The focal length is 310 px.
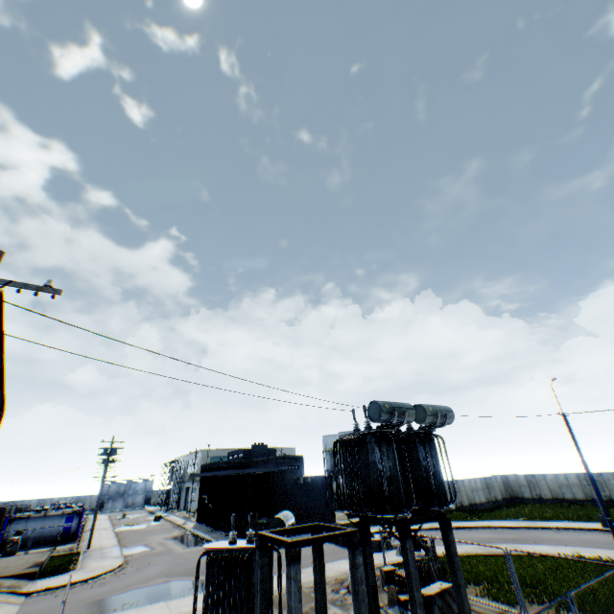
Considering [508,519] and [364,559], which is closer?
[364,559]

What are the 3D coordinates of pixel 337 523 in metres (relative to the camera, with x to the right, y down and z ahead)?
(3.40, 24.36, 34.56)

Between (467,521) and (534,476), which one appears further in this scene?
(534,476)

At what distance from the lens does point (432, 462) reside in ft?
40.4

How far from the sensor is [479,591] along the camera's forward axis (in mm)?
14164

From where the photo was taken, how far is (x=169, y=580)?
62.7ft

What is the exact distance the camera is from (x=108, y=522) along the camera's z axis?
158ft

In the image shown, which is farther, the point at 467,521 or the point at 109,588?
the point at 467,521

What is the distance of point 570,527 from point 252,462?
32.6 meters

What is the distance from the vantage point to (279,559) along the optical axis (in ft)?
39.1

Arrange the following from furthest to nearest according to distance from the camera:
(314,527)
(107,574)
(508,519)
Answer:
1. (508,519)
2. (107,574)
3. (314,527)

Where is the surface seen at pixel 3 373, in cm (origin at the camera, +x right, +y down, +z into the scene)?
(-2446, 537, 2473)

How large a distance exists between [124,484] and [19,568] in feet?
213

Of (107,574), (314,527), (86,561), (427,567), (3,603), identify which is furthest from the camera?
(86,561)

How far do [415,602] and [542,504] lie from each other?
40808 mm

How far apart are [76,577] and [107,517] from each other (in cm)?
4501

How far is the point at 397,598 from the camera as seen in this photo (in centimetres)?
1298

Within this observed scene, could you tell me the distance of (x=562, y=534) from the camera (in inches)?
957

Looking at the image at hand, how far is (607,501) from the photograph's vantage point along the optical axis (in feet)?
114

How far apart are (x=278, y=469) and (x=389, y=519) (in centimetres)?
2740

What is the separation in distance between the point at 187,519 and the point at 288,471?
2261cm

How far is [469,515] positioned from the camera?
113 ft

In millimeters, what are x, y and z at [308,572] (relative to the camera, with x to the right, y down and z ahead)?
(86, 15918, 18422)
